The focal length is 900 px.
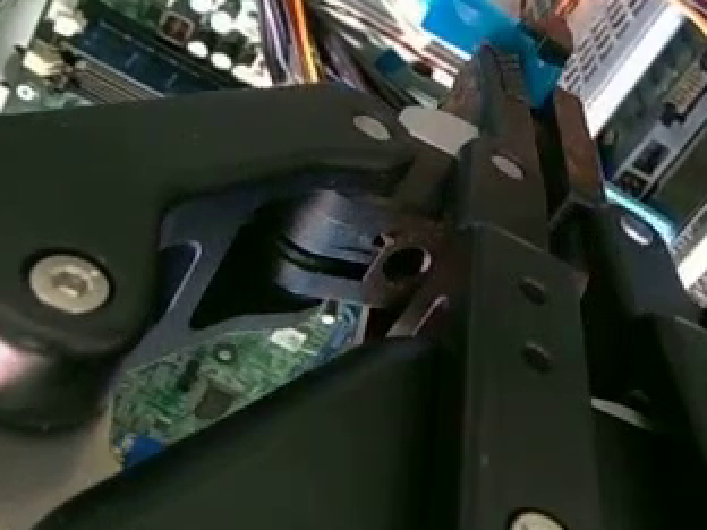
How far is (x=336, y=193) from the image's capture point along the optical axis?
0.114 metres

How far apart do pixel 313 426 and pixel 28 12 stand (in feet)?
1.006

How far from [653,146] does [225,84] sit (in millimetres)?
186

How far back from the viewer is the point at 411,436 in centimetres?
8.2

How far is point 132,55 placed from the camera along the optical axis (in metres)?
0.321

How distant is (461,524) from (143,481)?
0.077 feet

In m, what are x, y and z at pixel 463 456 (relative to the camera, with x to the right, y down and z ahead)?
(0.009, 0.015, 0.073)

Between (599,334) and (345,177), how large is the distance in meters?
0.038

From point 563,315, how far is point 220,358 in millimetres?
334

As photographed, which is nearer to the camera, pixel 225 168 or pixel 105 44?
pixel 225 168

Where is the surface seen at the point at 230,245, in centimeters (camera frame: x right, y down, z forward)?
(-1.5, -0.3, 11.1)

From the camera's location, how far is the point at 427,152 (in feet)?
0.426

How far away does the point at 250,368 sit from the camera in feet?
1.367

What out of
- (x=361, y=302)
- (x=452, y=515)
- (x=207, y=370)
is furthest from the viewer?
(x=207, y=370)

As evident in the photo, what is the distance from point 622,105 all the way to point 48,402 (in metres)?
0.151

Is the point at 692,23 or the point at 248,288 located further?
the point at 692,23

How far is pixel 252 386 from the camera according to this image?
1.388 ft

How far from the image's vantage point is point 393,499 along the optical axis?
0.076 metres

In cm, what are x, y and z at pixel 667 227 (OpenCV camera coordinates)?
(6.9, -0.8, 19.3)

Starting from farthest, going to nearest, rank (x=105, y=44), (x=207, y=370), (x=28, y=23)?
1. (x=207, y=370)
2. (x=28, y=23)
3. (x=105, y=44)

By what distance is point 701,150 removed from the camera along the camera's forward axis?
0.607ft

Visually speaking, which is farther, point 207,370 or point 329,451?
point 207,370

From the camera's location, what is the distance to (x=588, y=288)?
120 millimetres
